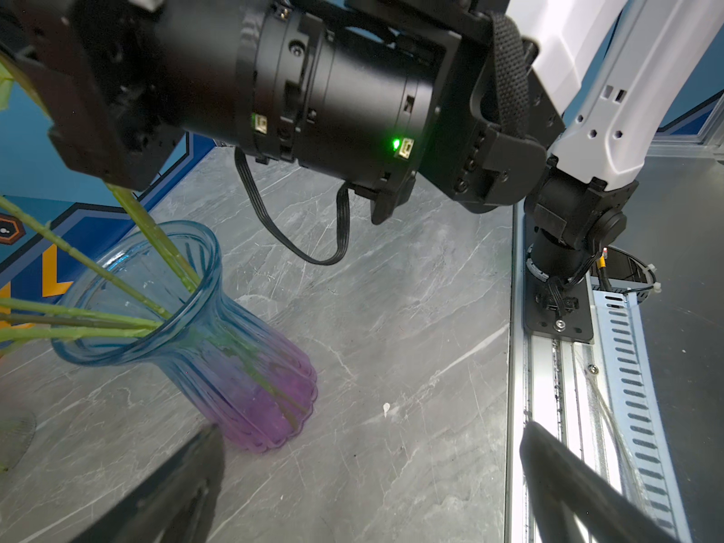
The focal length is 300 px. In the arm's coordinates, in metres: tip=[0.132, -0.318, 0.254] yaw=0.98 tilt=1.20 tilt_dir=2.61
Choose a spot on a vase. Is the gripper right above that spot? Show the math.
Vase: at (216, 368)
Going straight down, the gripper lands at: (410, 518)
Error right in the image: about -0.129 m
Error up in the image: about 0.075 m
Image right, in the arm's axes = (cos(yaw), sin(yaw)) = (cos(0.98), sin(0.98)) = (0.557, 0.830)
Image up, in the arm's axes = (-sin(yaw), cos(yaw)) = (-0.830, 0.557)
Move = error right * image right + error up * image up = -0.129 * (0.557, 0.830) + 0.075 * (-0.830, 0.557) = (-0.134, -0.065) m
Goal = tip + move = (0.132, -0.318) + (-0.134, -0.065) = (-0.002, -0.383) m
Distance to move = sqrt((-0.134)^2 + (-0.065)^2) = 0.149 m
Lined up (within 0.02 m)? 0.149 >= 0.02, so no
